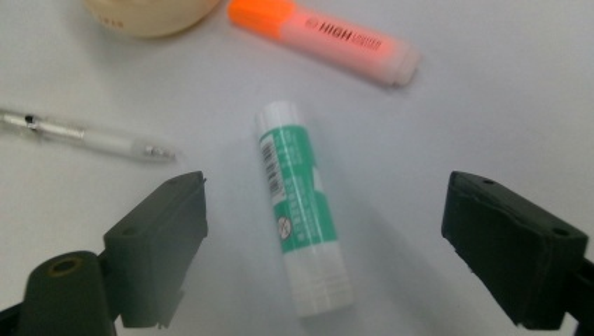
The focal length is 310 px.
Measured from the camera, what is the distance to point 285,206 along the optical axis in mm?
132

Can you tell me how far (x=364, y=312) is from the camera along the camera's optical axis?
0.137 m

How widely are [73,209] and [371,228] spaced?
162 mm

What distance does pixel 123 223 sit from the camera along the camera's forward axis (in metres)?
0.070

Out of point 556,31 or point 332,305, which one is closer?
point 332,305

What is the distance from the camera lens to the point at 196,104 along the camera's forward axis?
18.2cm

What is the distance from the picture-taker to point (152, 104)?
185mm

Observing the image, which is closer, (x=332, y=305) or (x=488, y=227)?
(x=488, y=227)

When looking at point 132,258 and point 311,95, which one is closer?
point 132,258

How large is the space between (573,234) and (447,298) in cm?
8.8

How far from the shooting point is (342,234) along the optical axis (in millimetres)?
149

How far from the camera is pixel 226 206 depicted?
0.159 metres

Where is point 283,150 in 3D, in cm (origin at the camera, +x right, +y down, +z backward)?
(-0.6, -0.8, -14.0)

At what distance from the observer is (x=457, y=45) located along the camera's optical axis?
0.582ft

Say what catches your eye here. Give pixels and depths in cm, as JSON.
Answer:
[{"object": "green-and-white glue stick", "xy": [297, 210], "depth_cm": 13.0}, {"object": "pen", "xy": [87, 137], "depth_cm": 17.5}, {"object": "orange highlighter", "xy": [325, 38], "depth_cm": 17.2}]

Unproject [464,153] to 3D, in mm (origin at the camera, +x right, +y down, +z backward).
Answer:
(86, -7, -156)

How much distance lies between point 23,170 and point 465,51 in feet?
0.884

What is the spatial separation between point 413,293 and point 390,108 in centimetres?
9.5
